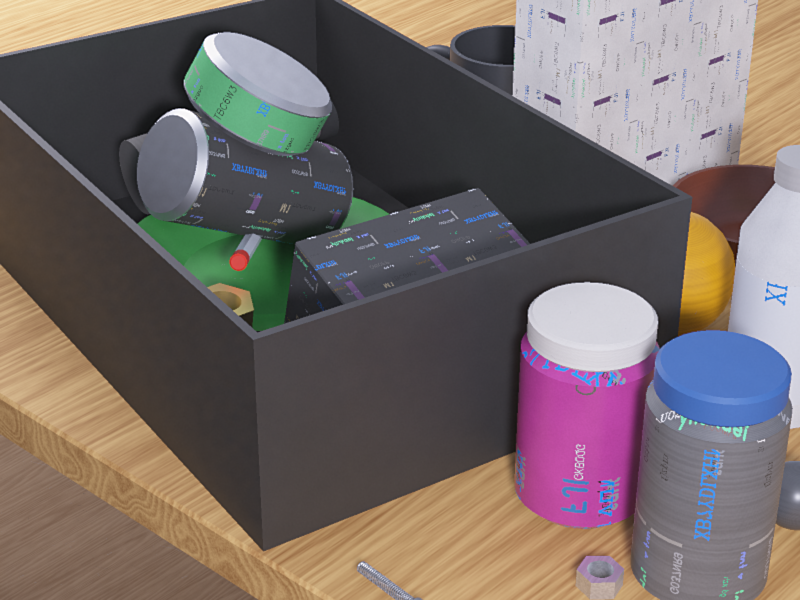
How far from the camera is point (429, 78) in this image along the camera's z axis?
3.391 ft

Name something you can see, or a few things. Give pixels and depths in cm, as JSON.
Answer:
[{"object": "bolt", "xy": [383, 582], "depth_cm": 76.6}, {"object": "jar", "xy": [583, 403], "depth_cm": 76.7}]

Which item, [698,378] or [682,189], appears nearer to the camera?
[698,378]

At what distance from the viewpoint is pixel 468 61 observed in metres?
1.10

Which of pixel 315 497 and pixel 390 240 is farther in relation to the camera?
pixel 390 240

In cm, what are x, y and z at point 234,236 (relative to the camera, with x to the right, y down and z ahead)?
(-10.6, -4.1, 105.7)

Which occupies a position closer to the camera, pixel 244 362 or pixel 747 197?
pixel 244 362

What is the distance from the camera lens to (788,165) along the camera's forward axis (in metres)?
0.83

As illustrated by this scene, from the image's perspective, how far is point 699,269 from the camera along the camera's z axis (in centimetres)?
92.3

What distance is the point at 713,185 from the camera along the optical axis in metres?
1.09

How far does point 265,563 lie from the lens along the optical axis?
0.79 metres

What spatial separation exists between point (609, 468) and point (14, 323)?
385 mm

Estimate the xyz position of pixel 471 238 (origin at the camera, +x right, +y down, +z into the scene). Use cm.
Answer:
(3.9, -3.4, 90.4)

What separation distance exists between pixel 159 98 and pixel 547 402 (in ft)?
1.42

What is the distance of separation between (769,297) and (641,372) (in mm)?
117

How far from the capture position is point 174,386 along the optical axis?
0.83 m

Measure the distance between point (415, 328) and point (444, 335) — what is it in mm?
20

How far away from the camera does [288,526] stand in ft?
2.61
